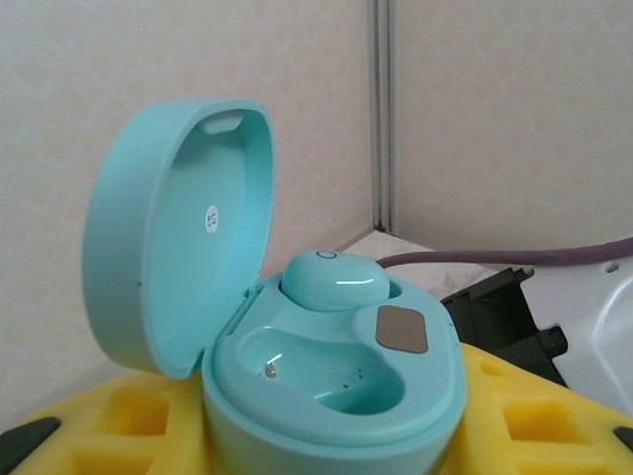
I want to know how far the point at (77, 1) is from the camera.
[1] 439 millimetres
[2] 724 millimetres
1
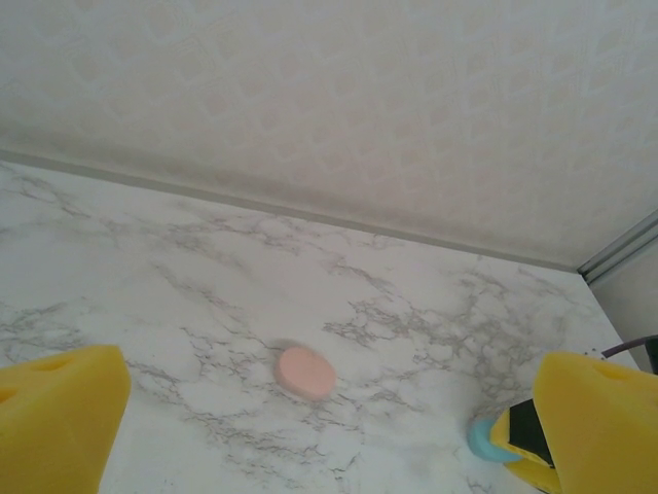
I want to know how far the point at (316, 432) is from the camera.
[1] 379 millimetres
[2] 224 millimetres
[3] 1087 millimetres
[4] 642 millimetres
1
